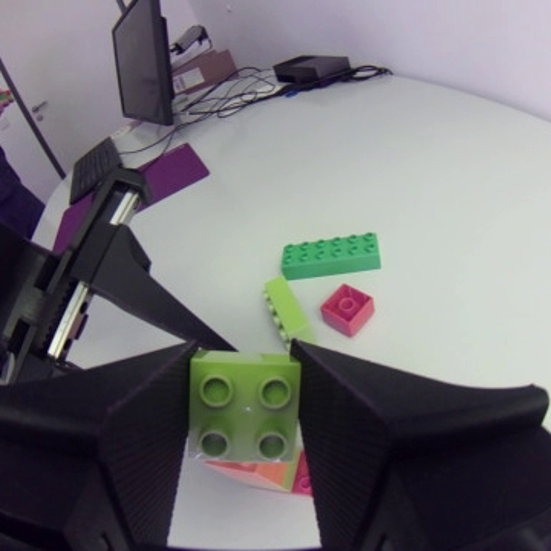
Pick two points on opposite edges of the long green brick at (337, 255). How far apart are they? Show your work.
Real size ~ 9.3 cm
Edge pixels: (281, 263), (378, 250)
Size in the image = sqrt((378 - 281)**2 + (263 - 250)**2) = 98 px
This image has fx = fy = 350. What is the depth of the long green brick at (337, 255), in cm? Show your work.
Depth = focal length * real size / size in the image = 350 * 9.3 / 98 = 33.2 cm
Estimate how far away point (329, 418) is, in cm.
6.9
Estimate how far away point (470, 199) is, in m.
0.333
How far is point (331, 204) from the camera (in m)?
0.416
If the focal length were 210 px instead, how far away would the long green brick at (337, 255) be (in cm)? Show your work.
Depth = focal length * real size / size in the image = 210 * 9.3 / 98 = 19.9 cm
